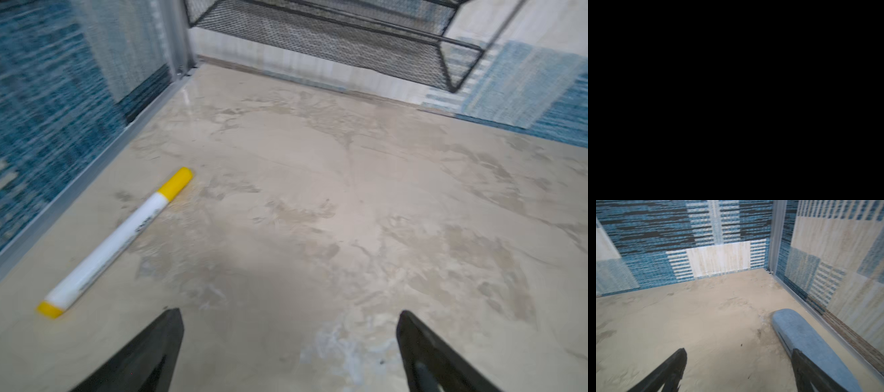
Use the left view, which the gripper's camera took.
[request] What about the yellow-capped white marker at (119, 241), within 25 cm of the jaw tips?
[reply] Yes
